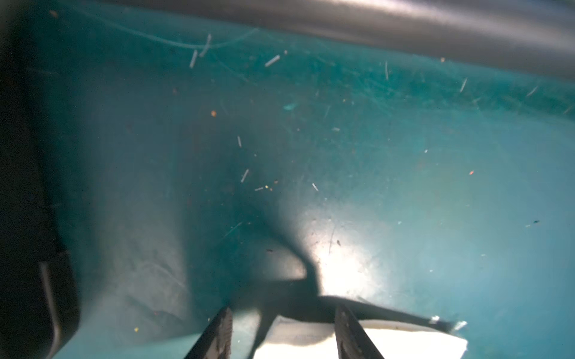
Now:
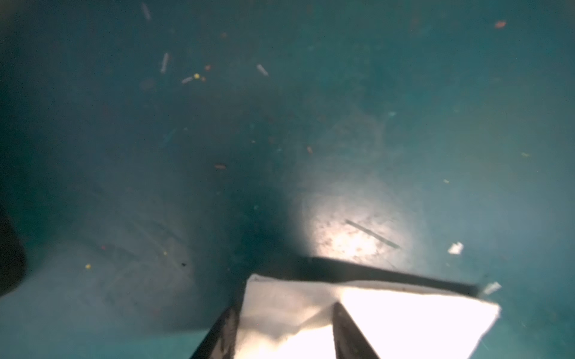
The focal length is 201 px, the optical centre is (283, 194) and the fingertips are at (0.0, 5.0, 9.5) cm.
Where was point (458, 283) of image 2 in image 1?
[435, 320]
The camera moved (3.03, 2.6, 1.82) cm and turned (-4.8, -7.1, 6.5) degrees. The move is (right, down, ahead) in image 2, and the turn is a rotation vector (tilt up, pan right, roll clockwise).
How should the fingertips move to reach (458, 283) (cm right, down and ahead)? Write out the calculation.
Same point in image 1: (435, 320)
Lens distortion: small, but non-square pixels can throw off triangulation
Estimated depth ≈ 10.2 cm
Right of the camera ≈ 8.9 cm
Down from the camera ≈ 4.2 cm
Offset = (right, down, depth) - fingertips = (8.9, 4.2, 10.2) - (0.0, 5.0, 9.5) = (8.9, -0.8, 0.7) cm
Would the fingertips close on that exact spot? no
